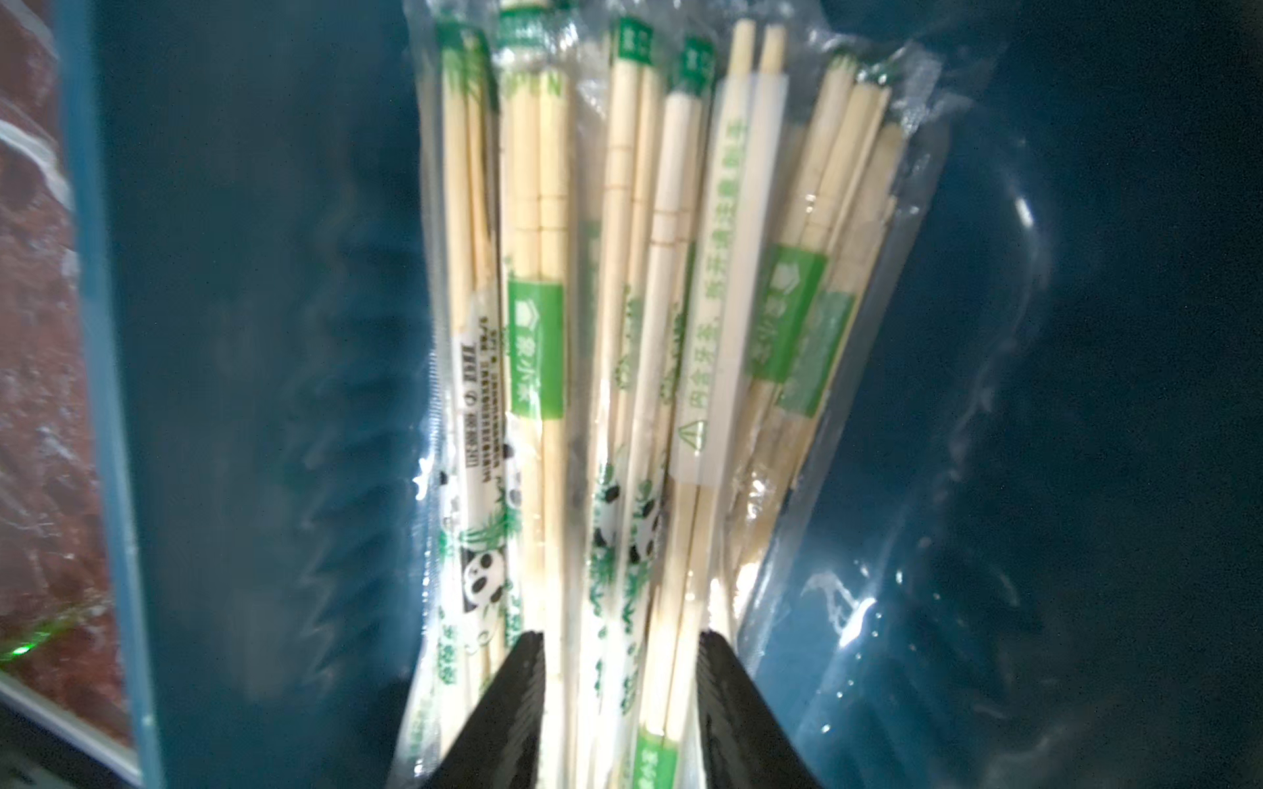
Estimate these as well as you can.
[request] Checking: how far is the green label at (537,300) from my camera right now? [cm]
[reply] about 8.9 centimetres
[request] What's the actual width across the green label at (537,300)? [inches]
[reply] about 0.5 inches
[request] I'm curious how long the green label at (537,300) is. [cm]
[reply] about 2.7 centimetres
